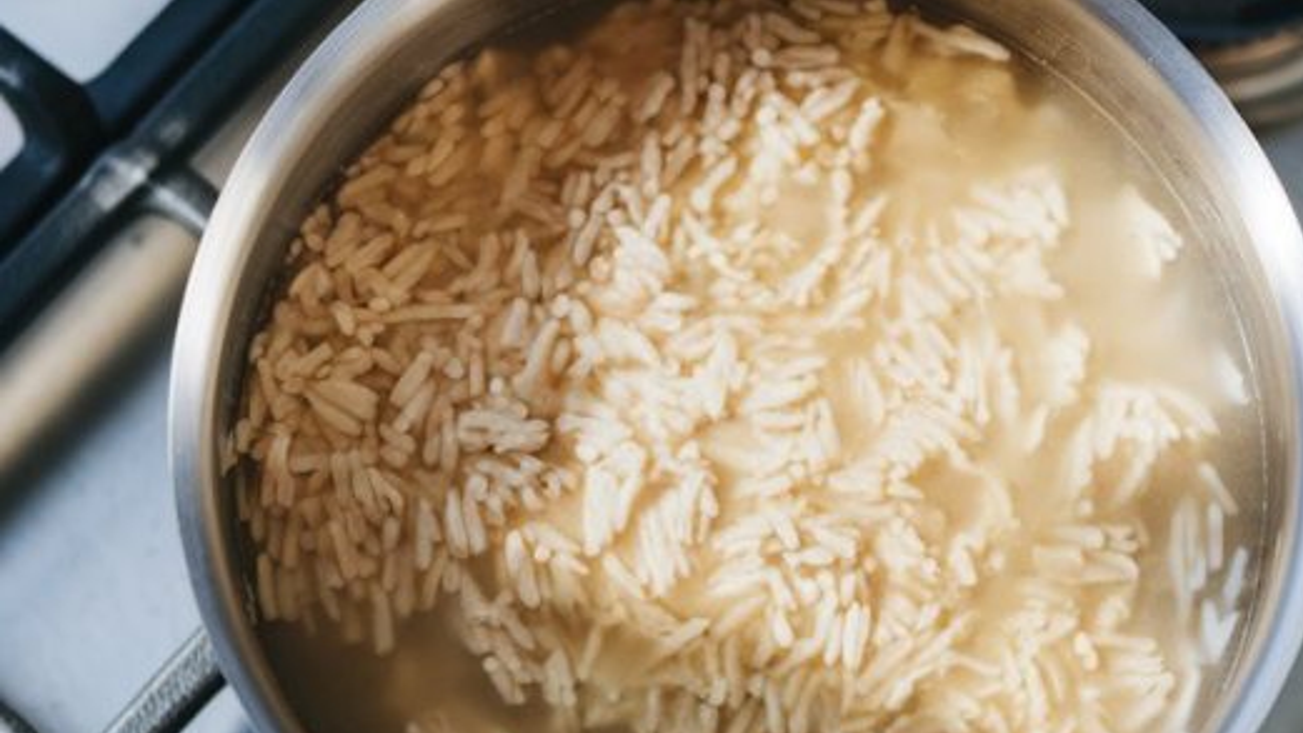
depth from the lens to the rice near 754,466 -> 65.9 cm
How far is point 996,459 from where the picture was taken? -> 65.8 cm
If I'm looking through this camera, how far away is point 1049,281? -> 66.9 cm
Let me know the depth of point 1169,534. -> 65.5 cm
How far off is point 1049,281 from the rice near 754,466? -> 5.7 cm
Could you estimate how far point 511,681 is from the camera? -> 64.6 cm
